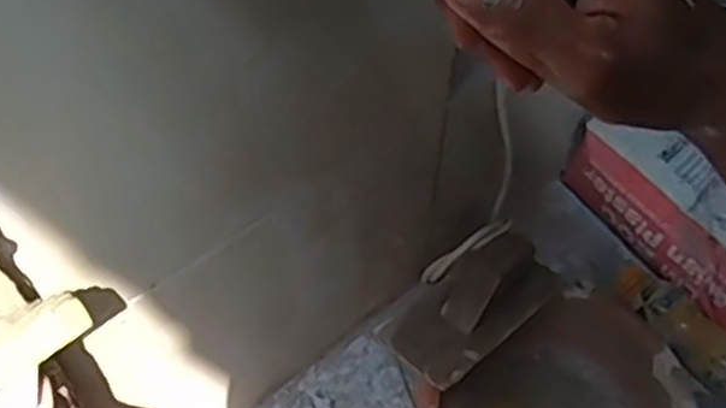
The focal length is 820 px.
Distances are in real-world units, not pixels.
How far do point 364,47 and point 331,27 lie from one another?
0.115 ft

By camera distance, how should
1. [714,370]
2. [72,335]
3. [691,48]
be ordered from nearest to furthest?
[691,48] < [72,335] < [714,370]

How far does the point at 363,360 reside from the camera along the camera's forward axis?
902mm

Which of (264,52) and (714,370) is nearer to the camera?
(264,52)

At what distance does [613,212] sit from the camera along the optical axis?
96.2 centimetres

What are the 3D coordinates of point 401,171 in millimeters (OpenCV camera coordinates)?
(36, -31, 778)

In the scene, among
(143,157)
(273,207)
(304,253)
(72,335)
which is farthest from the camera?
(304,253)

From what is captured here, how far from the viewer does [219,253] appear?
65.5 cm

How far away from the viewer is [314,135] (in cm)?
66.2

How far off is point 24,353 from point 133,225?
14.6 centimetres

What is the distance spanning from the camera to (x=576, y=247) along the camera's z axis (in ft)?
3.355

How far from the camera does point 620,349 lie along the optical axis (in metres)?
0.778

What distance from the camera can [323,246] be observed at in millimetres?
764

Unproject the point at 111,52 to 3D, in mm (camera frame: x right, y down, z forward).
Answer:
(-143, -86, 456)

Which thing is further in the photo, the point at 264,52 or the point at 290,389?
the point at 290,389

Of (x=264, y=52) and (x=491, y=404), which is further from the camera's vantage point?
(x=491, y=404)

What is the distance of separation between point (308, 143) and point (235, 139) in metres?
0.091

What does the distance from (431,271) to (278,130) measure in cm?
33.0

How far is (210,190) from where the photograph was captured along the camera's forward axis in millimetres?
599

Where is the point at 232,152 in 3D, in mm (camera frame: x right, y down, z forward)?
(-95, -38, 594)

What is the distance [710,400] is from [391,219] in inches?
14.86

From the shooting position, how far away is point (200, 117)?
545 millimetres

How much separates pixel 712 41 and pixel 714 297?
0.618 m
